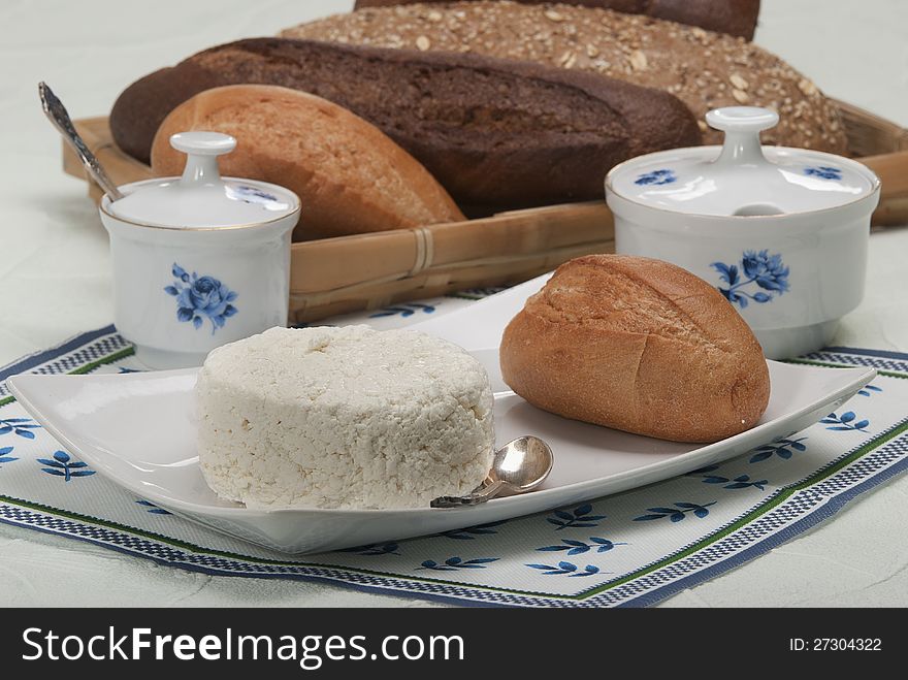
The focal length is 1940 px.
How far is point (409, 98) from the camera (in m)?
0.970
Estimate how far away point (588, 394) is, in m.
0.730
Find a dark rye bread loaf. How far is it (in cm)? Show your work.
Location: (445, 112)
Endpoints: (135, 84), (696, 141)
Size in the image = sqrt((696 - 135)**2 + (141 - 84)**2) = 564 px
True size ~ 28.1 cm
Distance from the camera = focal length * true size / size in the image = 1940 * 28.1 / 564 = 96.7 cm
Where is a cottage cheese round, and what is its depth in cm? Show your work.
Location: (343, 419)
Endpoints: (198, 417), (491, 419)
Size in the image = sqrt((491 - 198)**2 + (419 - 417)**2) = 293 px
True size ~ 10.1 cm
Distance from the camera = focal length * true size / size in the image = 1940 * 10.1 / 293 = 66.9 cm
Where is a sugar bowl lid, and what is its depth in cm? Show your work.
Location: (742, 174)
Endpoints: (608, 174), (878, 179)
Size in the image = sqrt((878 - 608)**2 + (179 - 174)**2) = 270 px
True size ~ 11.7 cm
Distance from the camera = focal length * true size / size in the image = 1940 * 11.7 / 270 = 84.1 cm
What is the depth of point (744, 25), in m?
1.090
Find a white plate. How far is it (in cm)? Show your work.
Location: (583, 456)
Endpoints: (69, 450), (868, 382)
Size in the image = sqrt((868 - 69)**2 + (450 - 382)**2) = 802 px
True size ~ 29.4 cm
Distance from the camera = focal length * true size / size in the image = 1940 * 29.4 / 802 = 71.1 cm
